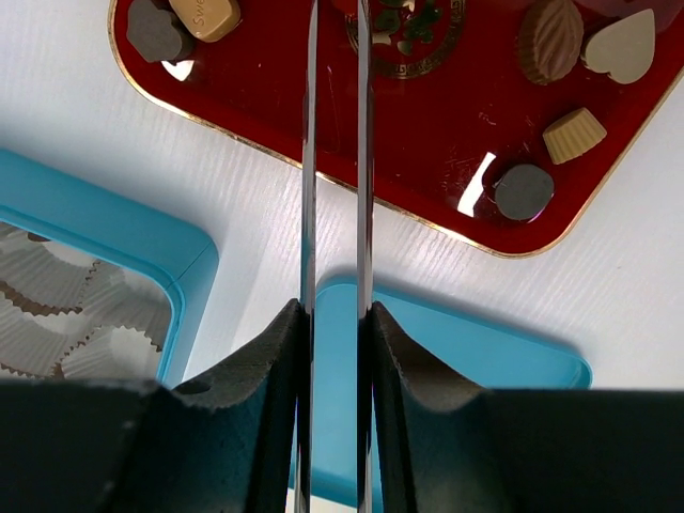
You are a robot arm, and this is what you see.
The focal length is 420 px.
Question: Need the closer of the surface at x=621, y=188 and the surface at x=442, y=321 to the camera.
Answer: the surface at x=621, y=188

Question: Is it the case that the surface at x=340, y=397 lies farther from the camera than the surface at x=633, y=204? Reply YES or NO.
Answer: YES

Question: camera to the surface at x=439, y=315 distance pls
Measure in cm.
Answer: 25.7 cm

Question: distance camera the surface at x=620, y=381
Measure in cm.
Answer: 27.1 cm

